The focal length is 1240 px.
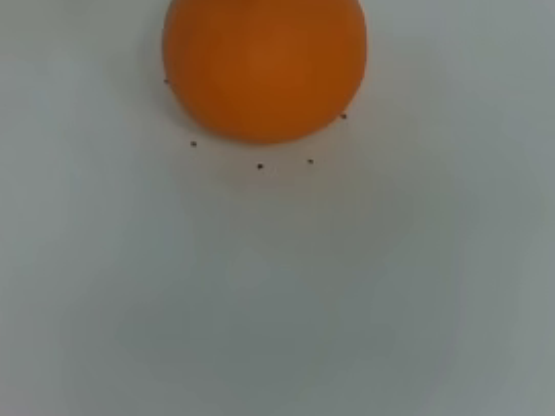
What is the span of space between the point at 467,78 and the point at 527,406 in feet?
0.519

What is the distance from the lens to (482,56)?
0.539 metres

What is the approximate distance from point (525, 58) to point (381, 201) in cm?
10.7

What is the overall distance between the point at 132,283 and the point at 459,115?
0.514 feet

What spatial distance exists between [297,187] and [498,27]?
133 millimetres

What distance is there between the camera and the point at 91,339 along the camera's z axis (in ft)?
1.435

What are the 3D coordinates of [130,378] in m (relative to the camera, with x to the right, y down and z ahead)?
(-0.050, 0.058, 0.429)

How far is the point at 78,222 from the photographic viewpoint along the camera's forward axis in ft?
1.540

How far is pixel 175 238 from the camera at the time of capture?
0.467 metres

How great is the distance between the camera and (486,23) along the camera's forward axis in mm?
552

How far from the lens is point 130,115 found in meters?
0.505

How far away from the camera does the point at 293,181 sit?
19.21 inches

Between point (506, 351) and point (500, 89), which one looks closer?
point (506, 351)

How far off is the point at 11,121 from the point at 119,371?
12.6 cm

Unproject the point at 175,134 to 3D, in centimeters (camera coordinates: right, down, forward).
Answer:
(-4.1, -3.0, 50.0)

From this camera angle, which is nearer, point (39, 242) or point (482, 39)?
point (39, 242)

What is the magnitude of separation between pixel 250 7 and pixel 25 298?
0.133 m

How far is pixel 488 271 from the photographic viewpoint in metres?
0.465

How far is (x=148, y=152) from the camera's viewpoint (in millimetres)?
493

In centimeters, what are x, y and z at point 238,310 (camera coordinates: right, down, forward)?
(-1.4, 3.7, 44.9)
